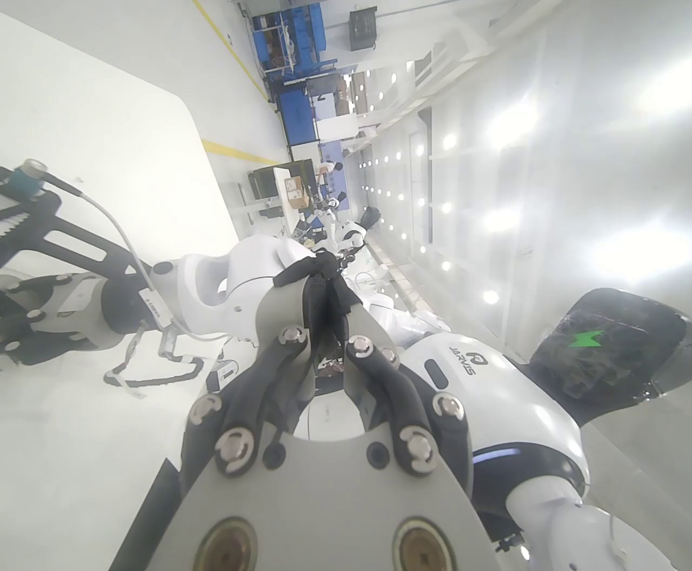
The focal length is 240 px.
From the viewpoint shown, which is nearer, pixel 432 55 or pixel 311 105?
pixel 432 55

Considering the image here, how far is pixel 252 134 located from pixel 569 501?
14.589ft

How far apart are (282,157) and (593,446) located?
703.9cm

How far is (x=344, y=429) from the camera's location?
44.4 cm

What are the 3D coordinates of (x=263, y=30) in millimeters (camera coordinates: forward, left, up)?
(4337, 1246, 4564)

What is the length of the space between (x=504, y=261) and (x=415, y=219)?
274.6cm

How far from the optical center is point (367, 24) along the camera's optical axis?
14.001ft

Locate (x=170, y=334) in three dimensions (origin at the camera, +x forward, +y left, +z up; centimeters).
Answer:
(20.7, 14.0, -4.3)

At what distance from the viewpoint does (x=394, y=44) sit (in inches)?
179.69

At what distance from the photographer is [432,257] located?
249.42 inches

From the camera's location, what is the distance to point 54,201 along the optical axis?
0.167 metres

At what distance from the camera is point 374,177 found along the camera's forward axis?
22.236 feet

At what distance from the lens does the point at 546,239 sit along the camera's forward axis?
149.68 inches

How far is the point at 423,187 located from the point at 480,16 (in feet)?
9.707

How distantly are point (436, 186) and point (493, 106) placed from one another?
5.868 feet

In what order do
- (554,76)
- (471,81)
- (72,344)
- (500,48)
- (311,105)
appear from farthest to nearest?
(311,105)
(471,81)
(500,48)
(554,76)
(72,344)

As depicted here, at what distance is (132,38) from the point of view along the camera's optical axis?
1.480 metres

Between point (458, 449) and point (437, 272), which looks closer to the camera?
point (458, 449)

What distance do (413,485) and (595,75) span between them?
5027 millimetres

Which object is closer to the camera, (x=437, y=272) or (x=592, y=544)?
(x=592, y=544)

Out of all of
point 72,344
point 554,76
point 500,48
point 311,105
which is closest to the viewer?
point 72,344

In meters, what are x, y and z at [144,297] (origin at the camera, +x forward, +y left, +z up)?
(0.190, 0.148, -0.011)

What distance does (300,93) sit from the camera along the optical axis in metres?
5.383
